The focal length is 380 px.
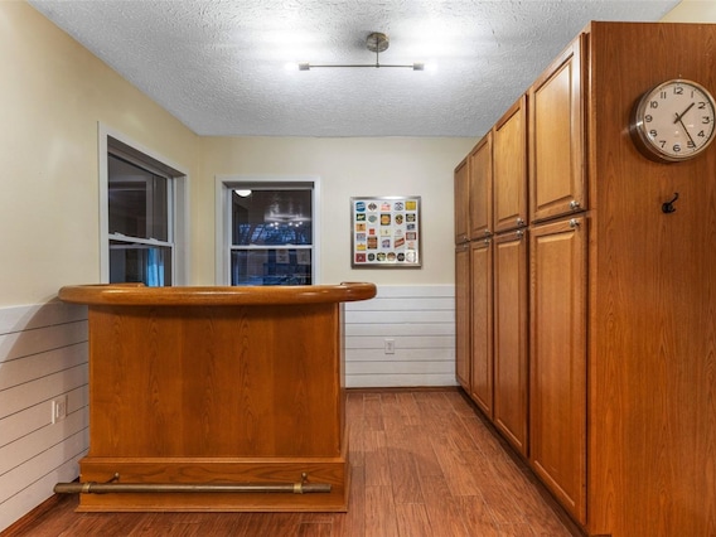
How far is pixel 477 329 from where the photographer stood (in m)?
2.66

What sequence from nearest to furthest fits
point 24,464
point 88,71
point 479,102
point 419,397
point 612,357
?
point 612,357, point 24,464, point 88,71, point 479,102, point 419,397

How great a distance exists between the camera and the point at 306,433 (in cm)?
171

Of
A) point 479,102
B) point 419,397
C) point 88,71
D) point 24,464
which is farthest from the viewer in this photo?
point 419,397

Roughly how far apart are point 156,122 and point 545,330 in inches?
109

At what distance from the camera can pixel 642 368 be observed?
134cm

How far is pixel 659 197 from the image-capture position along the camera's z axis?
1.33 m

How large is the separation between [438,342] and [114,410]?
2.35m

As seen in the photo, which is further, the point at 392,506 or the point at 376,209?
the point at 376,209

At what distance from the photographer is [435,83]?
92.3 inches

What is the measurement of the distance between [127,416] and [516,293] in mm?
1942

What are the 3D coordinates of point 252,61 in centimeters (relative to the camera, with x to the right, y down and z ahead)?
(-57, -113, 212)

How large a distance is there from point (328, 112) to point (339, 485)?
236 centimetres

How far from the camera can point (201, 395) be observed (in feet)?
5.64

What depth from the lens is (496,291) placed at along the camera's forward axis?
2.28 metres

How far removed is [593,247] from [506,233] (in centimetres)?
78

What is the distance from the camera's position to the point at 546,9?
1.68m

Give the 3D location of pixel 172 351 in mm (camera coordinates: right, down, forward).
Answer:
(-812, 362, 1710)

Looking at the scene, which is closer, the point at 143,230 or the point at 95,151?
the point at 95,151

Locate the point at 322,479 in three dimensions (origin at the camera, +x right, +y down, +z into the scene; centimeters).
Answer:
(-16, 93, 170)

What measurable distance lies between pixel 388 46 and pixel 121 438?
226 centimetres

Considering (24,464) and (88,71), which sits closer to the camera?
(24,464)

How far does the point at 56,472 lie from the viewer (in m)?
1.87
